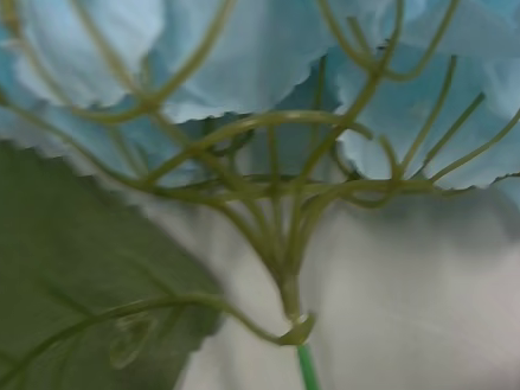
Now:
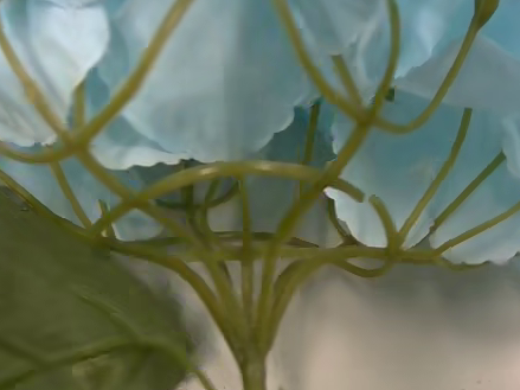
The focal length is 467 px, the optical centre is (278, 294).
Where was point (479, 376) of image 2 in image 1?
[461, 280]
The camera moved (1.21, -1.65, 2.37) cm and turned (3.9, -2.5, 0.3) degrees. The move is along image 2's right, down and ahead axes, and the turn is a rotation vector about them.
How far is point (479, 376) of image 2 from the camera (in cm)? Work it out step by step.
Match in image 1: (461, 280)
Lens distortion: small
With the camera's turn undone = (461, 280) rotated by (-3.9, 2.5, -0.3) degrees = (485, 311)
Shift in y = 311 - 376 = -65 px
Pixels from centre = 311 - 294 = 17 px
Depth = (focal length · move down - pixels from centre · move ahead) / shift = (467 · (-1.65) - 17 · 2.37) / (-65) = (-770.55 - 40.29) / (-65) = -810.84 / (-65) = 12.5 cm
